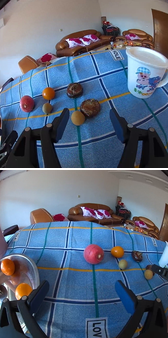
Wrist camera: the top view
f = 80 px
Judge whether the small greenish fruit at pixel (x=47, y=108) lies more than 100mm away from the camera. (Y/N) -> Y
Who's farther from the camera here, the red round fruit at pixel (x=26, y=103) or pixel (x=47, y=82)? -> pixel (x=47, y=82)
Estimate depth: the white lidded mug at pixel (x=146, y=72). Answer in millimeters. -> 101
